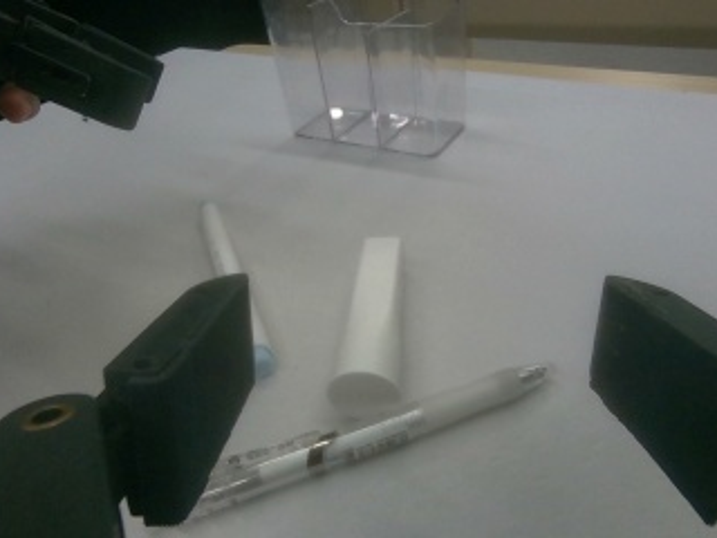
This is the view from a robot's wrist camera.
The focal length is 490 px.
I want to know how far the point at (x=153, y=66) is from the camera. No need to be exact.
256 mm
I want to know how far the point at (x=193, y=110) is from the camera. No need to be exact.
472 mm
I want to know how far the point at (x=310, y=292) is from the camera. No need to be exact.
246 mm
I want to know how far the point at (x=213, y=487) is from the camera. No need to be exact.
166 mm
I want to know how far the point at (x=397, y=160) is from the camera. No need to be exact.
341 mm
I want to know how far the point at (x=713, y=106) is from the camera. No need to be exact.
341 mm
